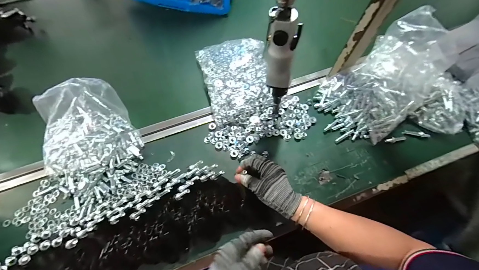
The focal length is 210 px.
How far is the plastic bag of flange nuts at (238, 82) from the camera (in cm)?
52.7
